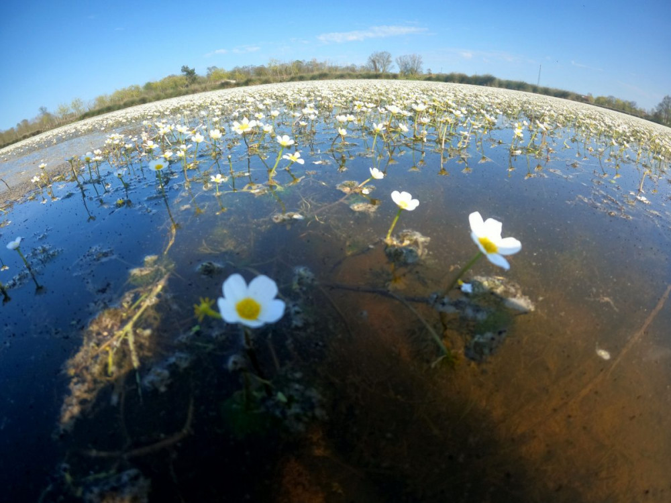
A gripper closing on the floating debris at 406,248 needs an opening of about 17 millimeters.
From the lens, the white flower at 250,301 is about 111 millimeters away.
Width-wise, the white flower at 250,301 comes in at 20 millimeters.
